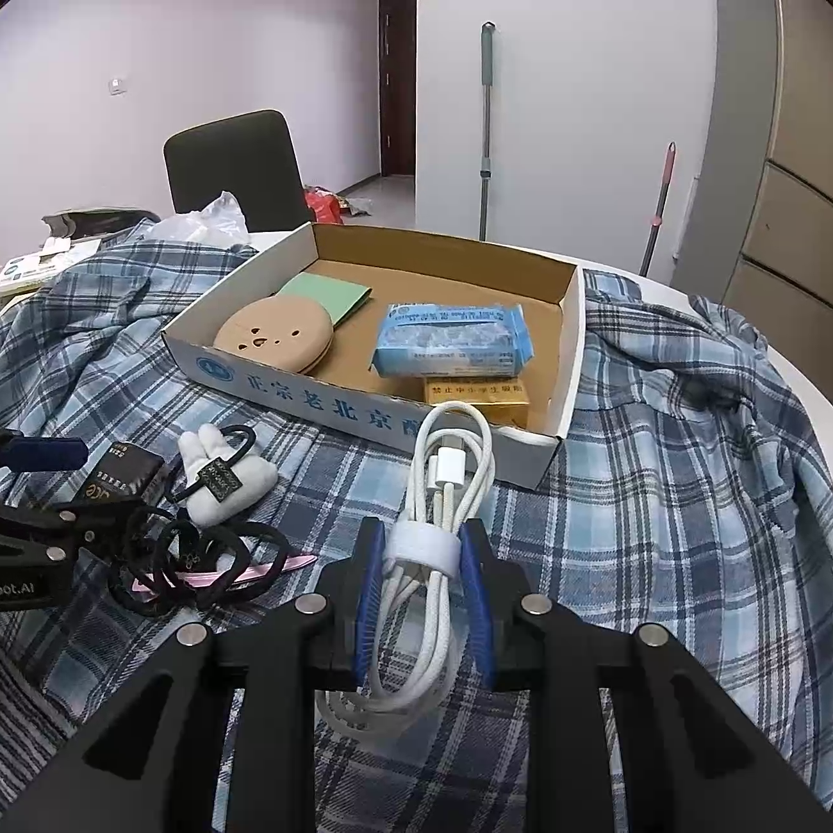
After spinning the image half a turn, is the dark chair at (232, 167) on the right-hand side? yes
After mirroring the image left-to-right, would the blue tissue pack at (450, 340) sit to the right or left of the round tan pouch at (274, 334)? left
Towing the dark chair at (232, 167) and the round tan pouch at (274, 334) away from the lens together, is the round tan pouch at (274, 334) the trailing one? yes
Is it false or true that the blue tissue pack at (450, 340) lies on the side of the round tan pouch at (274, 334) opposite the right? false
Towing the round tan pouch at (274, 334) and the dark chair at (232, 167) away from the lens together, is the round tan pouch at (274, 334) the trailing one? yes
